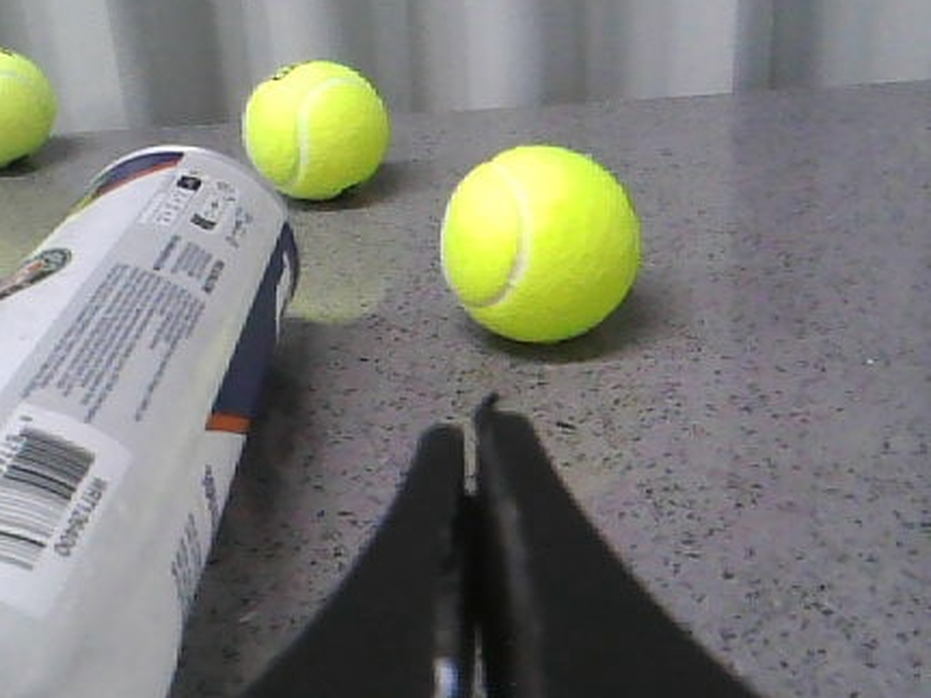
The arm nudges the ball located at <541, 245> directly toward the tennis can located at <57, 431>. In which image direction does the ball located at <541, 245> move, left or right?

Left

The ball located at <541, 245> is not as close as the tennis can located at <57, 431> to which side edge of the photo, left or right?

Left

